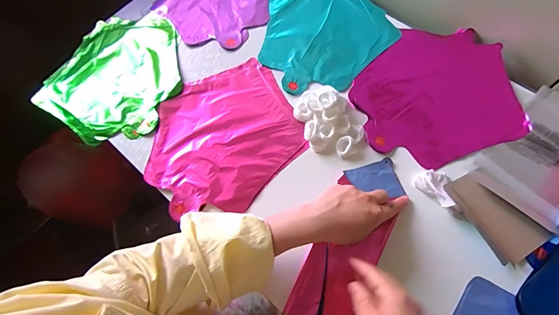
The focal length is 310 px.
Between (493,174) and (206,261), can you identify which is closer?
(206,261)

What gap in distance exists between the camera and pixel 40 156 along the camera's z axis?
886mm

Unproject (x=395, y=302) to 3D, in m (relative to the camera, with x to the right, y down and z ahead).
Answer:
(0.109, 0.136, 0.292)

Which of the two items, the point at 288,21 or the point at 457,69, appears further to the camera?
the point at 288,21

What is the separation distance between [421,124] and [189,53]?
40.5 cm

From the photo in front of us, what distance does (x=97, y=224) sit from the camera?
3.334ft

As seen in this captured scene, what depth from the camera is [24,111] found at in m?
0.90

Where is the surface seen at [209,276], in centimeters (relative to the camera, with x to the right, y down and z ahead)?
(-7.3, 12.2, 32.3)

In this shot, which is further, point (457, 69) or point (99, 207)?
point (99, 207)

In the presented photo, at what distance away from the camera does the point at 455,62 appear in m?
0.50

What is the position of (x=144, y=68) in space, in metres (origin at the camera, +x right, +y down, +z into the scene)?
(-0.239, -0.156, 0.557)

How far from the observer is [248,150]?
47.2 centimetres

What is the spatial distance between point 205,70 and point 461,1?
1.668 feet

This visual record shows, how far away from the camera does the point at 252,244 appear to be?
331 mm

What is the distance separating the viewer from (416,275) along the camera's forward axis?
0.39m

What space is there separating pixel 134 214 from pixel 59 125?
0.37 metres

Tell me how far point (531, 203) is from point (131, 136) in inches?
23.00

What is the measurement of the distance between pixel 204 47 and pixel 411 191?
0.42 meters

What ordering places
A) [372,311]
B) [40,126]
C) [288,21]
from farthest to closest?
[40,126]
[288,21]
[372,311]

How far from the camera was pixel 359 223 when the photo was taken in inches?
14.25

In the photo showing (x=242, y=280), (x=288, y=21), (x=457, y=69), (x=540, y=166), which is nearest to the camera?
(x=242, y=280)

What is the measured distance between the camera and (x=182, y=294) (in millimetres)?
330

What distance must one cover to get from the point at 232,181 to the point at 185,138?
106 mm
